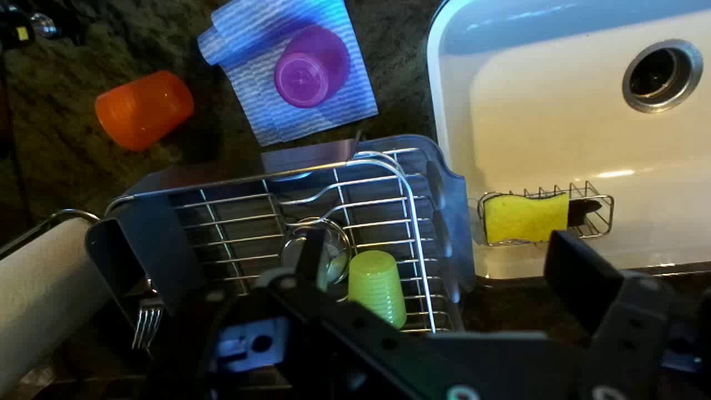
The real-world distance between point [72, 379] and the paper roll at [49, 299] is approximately 39.2 centimetres.
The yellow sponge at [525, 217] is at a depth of 59.0 centimetres.
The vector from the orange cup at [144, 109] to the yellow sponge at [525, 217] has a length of 51.5 centimetres.
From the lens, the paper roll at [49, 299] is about 51.6 centimetres away.
